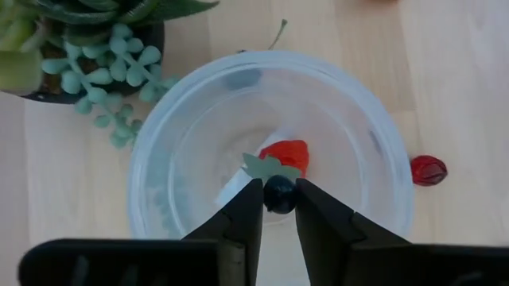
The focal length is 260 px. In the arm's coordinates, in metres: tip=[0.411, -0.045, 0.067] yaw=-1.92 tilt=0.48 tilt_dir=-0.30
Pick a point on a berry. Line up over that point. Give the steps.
Berry: at (280, 195)
Where the gripper would land: (280, 191)
Offset right in the picture: about -0.001 m
Offset up in the picture: about -0.001 m
Picture right, in the arm's axes = (cos(yaw), sin(yaw)) = (cos(-1.92), sin(-1.92)) = (-0.342, -0.940)
Picture up, in the arm's axes = (-sin(yaw), cos(yaw)) = (0.940, -0.342)
Move = offset right * picture right + offset up * picture up = -0.001 * (-0.342, -0.940) + (-0.001) * (0.940, -0.342) = (-0.001, 0.001) m
Goal = tip + move = (0.411, -0.045) + (-0.001, 0.001) = (0.410, -0.044) m
Length of the move = sqrt((-0.001)^2 + 0.001^2) = 0.001 m
Lined up to begin with (within 0.02 m)? 0.001 < 0.02, so yes
